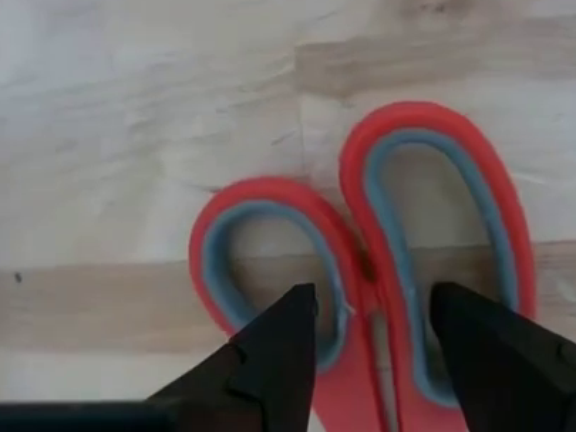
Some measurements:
the surface at <293, 343> distance to camera:
7.7 cm
the surface at <312, 17> or the surface at <100, 343> in front:
the surface at <312, 17>
the red-handled scissors seen at <394, 272> to the surface at <350, 357> dist:
2.2 cm
depth of the red-handled scissors seen at <394, 272>:
8.8 cm
the surface at <350, 357> depth value:
9.6 cm
